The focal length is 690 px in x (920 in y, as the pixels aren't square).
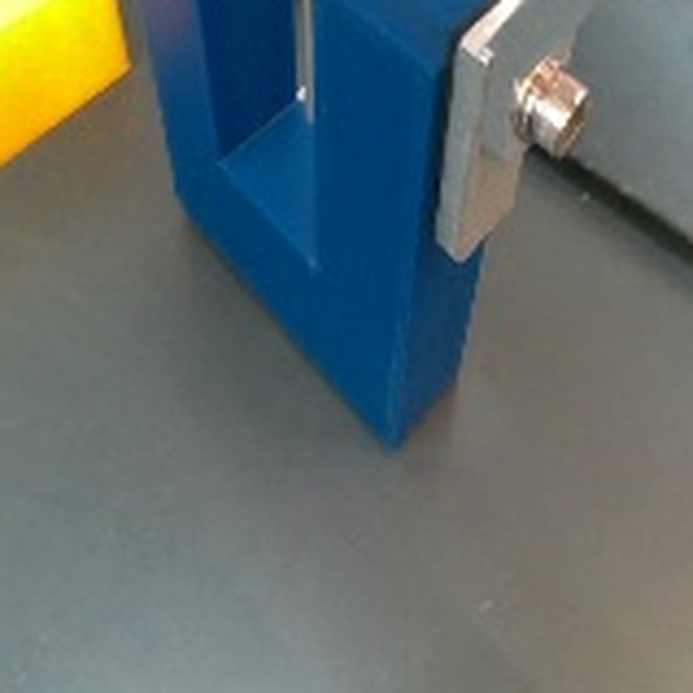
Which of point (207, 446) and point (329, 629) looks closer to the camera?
point (329, 629)

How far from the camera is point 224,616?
174 millimetres

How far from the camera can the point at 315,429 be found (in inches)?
7.79

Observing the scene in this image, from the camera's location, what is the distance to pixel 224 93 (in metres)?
0.194

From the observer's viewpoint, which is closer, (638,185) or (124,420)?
(124,420)

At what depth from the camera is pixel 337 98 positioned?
0.145 m

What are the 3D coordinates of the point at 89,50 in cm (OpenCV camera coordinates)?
(-9.6, -8.3, 25.1)

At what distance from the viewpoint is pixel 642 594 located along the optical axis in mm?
176

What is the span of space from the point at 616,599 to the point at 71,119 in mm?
222

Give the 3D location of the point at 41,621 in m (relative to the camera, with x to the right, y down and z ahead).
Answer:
(-0.076, 0.051, 0.174)

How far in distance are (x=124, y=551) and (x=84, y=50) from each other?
14.6cm

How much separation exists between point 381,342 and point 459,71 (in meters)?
0.068

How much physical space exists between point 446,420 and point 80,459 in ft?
0.340

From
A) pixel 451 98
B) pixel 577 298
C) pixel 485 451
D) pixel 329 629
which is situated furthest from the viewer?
pixel 577 298

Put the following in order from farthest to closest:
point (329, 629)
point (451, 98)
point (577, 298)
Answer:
point (577, 298) > point (329, 629) > point (451, 98)

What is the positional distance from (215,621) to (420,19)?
11.8 cm

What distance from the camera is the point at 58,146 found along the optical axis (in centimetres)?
25.0

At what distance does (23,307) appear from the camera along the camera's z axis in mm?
217

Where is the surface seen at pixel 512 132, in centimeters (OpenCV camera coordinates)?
(3.0, -2.9, 12.2)

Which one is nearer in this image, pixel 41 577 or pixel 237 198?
pixel 41 577

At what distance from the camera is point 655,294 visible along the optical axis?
0.219 m

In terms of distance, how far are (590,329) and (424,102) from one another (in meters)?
0.111

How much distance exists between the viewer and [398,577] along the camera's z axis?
0.178m
